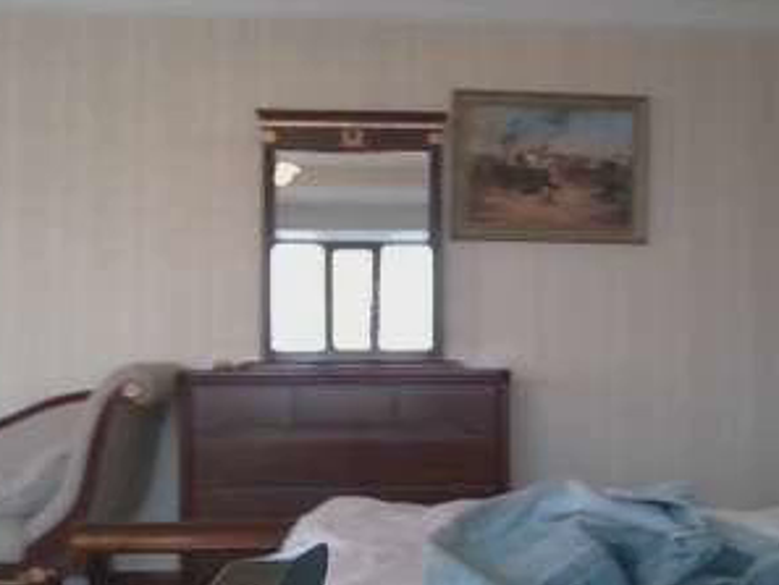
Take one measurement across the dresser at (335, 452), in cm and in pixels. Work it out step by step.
True size ~ 113.2 cm
Opposite edges: (179, 460), (506, 444)
Size in the image = sqrt((506 - 179)**2 + (460 - 444)**2) = 327 px
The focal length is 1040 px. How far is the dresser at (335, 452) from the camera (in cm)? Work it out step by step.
Depth = focal length * true size / size in the image = 1040 * 113.2 / 327 = 360.0 cm
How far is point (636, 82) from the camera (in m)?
4.255
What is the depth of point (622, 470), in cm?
416.8
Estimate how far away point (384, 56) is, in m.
4.138
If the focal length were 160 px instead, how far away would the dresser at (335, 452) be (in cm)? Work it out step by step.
Depth = focal length * true size / size in the image = 160 * 113.2 / 327 = 55.4 cm
